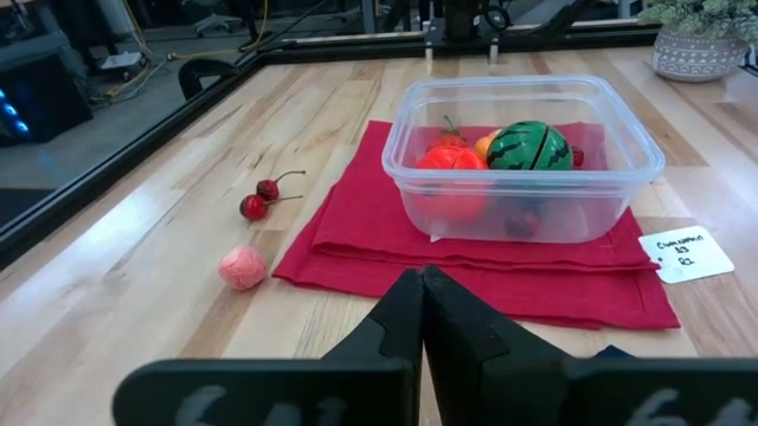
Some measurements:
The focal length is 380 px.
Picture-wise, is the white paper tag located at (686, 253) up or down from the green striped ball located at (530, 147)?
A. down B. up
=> A
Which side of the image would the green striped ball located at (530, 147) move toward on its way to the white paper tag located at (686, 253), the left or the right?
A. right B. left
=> A
